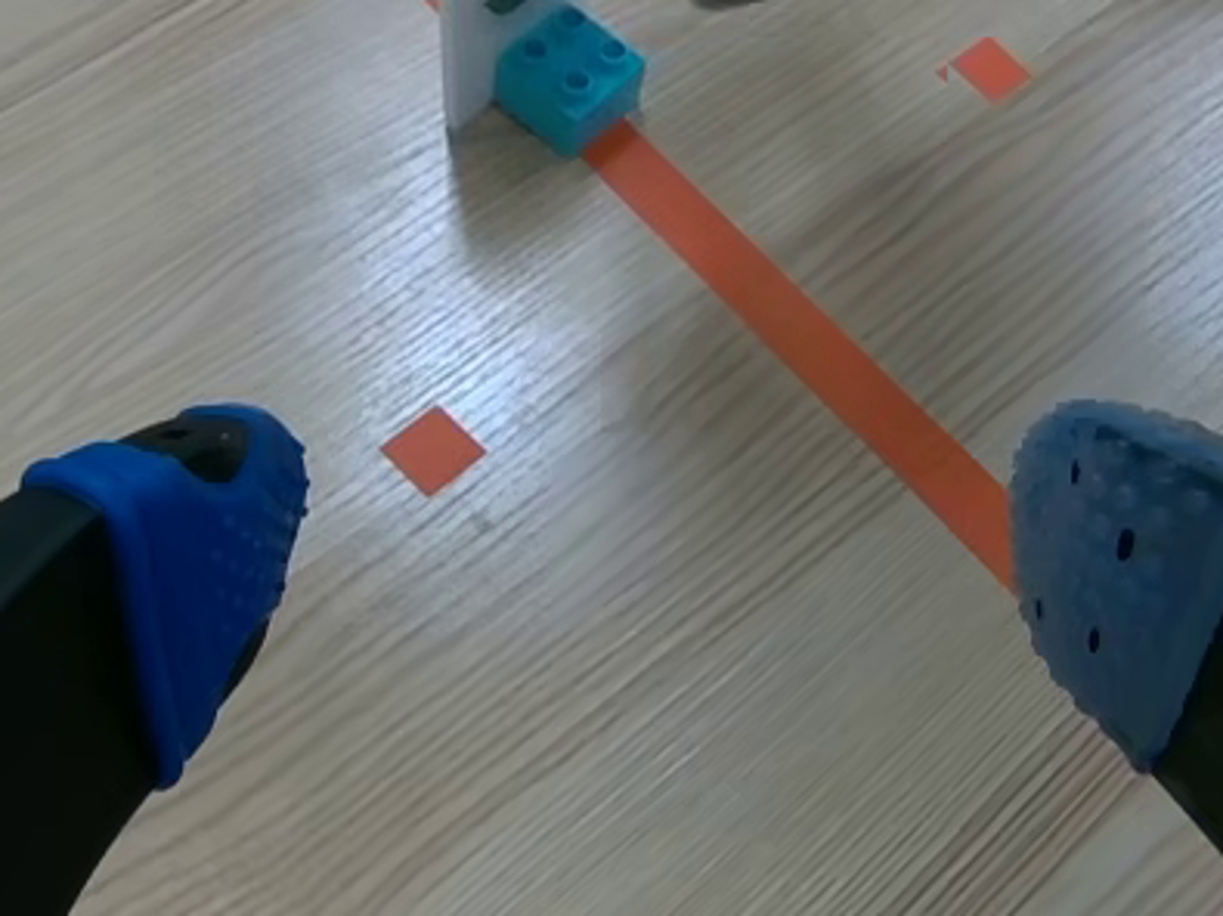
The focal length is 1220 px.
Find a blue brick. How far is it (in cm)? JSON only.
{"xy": [568, 75], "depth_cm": 34.6}
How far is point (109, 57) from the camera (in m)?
0.374
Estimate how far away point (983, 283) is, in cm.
34.5
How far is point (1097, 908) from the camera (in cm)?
27.3
